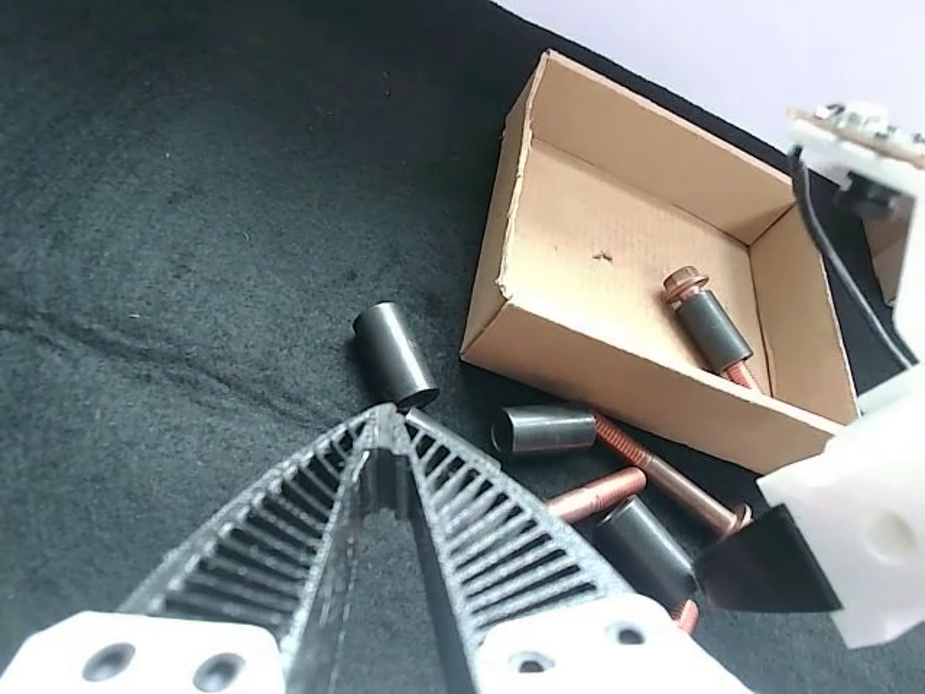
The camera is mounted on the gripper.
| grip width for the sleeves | 2 centimeters |
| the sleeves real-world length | 3 centimeters |
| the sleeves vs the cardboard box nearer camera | the sleeves |
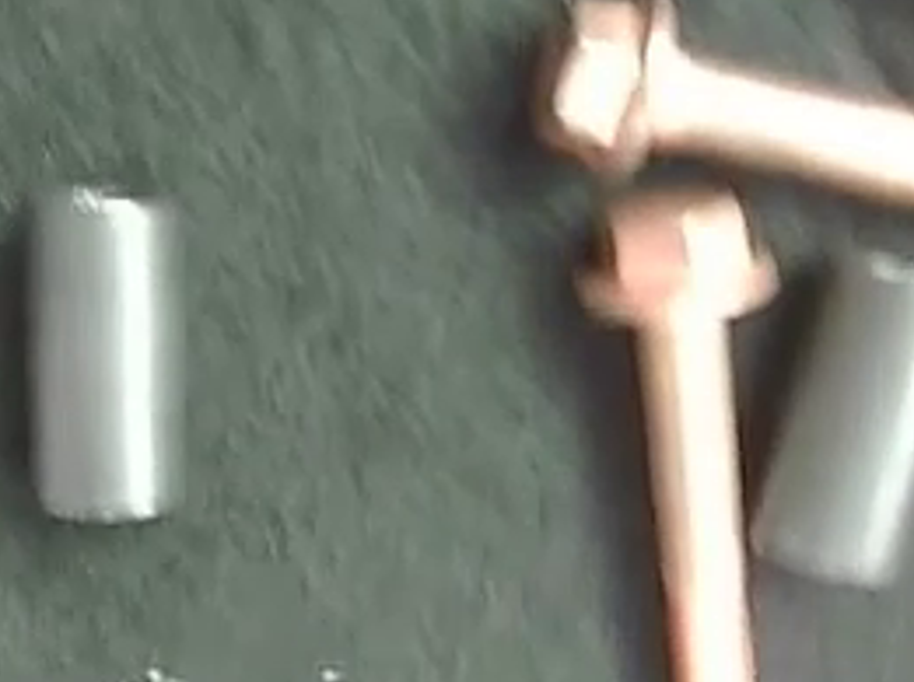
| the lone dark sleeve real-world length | 4 centimeters |
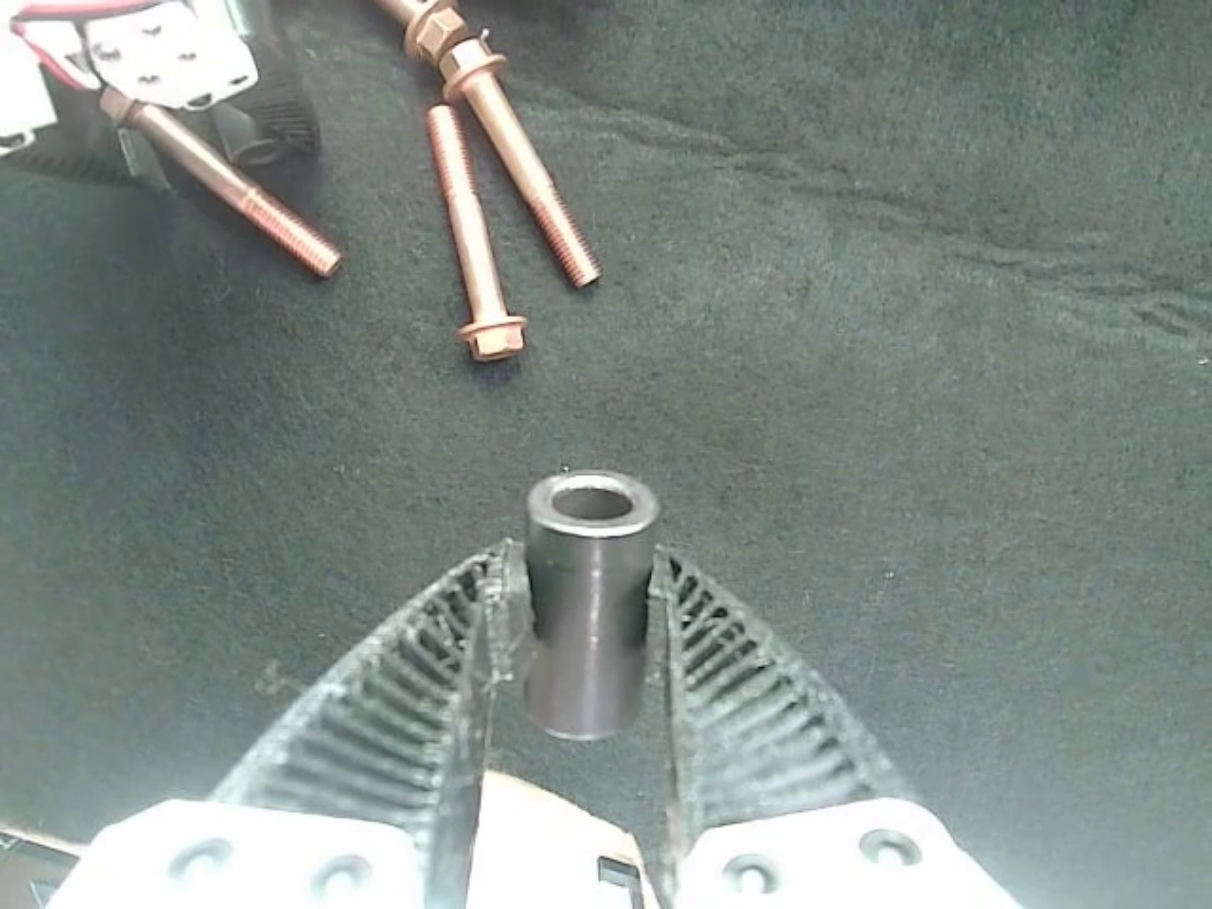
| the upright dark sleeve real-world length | 4 centimeters |
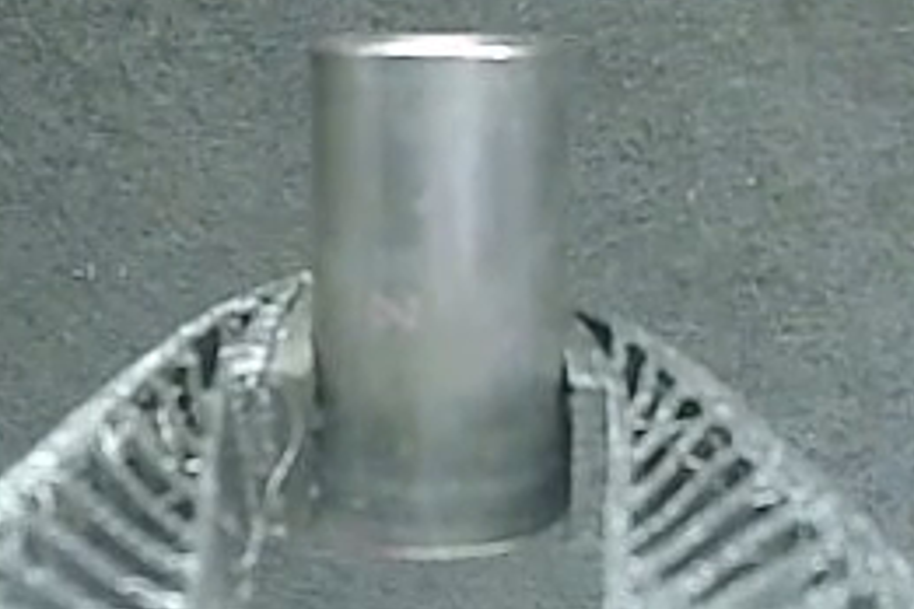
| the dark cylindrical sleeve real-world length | 4 centimeters |
